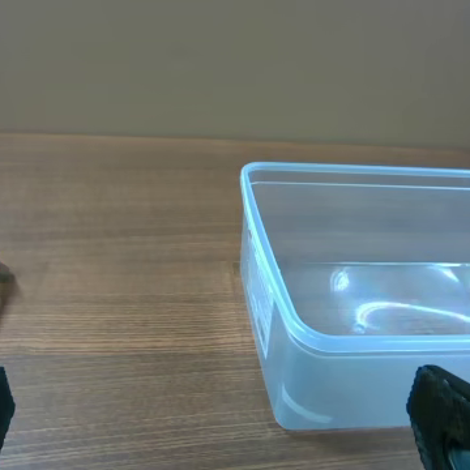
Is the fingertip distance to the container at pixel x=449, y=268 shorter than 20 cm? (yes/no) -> No.
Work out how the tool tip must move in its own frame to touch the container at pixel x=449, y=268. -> Right by 22.6 cm, down by 13.3 cm, forward by 27.9 cm.
